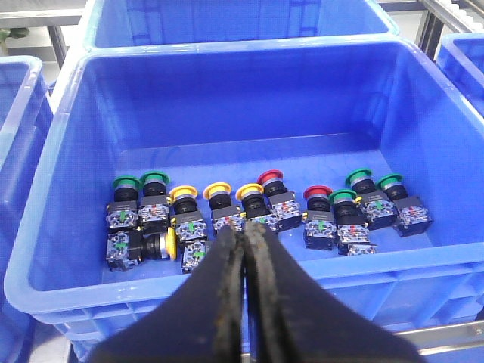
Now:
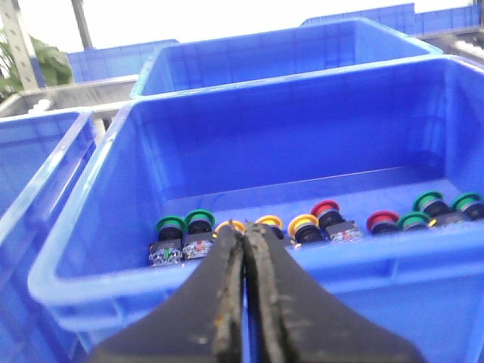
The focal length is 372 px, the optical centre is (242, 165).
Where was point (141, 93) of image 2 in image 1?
[94, 42]
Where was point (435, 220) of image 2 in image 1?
[360, 197]
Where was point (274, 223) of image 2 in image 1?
[224, 189]
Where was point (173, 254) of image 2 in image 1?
[129, 216]
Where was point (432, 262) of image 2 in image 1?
[343, 278]
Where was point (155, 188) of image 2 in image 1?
[110, 142]
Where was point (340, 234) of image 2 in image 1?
[280, 205]
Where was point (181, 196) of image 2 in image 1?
[135, 147]
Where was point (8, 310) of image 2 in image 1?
out of view
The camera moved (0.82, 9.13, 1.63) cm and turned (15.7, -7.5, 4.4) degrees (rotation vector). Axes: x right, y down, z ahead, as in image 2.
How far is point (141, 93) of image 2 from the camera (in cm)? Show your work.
In image 1: (94, 42)
Lens distortion: small
With the camera's turn undone = (94, 42) rotated by (-15.7, 7.5, -4.4) degrees = (149, 160)
Parallax in y = 160 − 93 = 67 px
Pixels from centre = 160 − 165 = -5 px
Depth = (focal length × move down − pixels from centre × move ahead) / parallax = (372 × 9.13 − (-5) × 1.63) / 67 = (3396.36 − (-8.15)) / 67 = 3404.51 / 67 = 50.8 cm
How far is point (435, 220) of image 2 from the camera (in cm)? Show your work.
In image 1: (360, 197)
Lens distortion: small
With the camera's turn undone = (360, 197) rotated by (-15.7, 7.5, -4.4) degrees = (433, 297)
Parallax in y = 297 − 220 = 77 px
Pixels from centre = 297 − 165 = 132 px
Depth = (focal length × move down − pixels from centre × move ahead) / parallax = (372 × 9.13 − 132 × 1.63) / 77 = (3396.36 − 215.16) / 77 = 3181.2 / 77 = 41.3 cm
